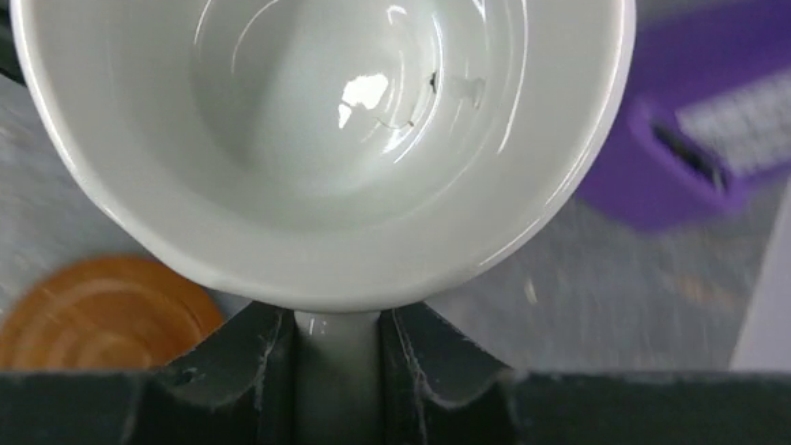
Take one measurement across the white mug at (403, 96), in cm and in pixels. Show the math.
Real span: about 8.4 cm
Edge pixels: (33, 96), (620, 96)
Span in the image = 620 - 33 = 587 px
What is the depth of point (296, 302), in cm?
9.0
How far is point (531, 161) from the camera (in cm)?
9.6
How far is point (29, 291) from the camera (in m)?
0.273
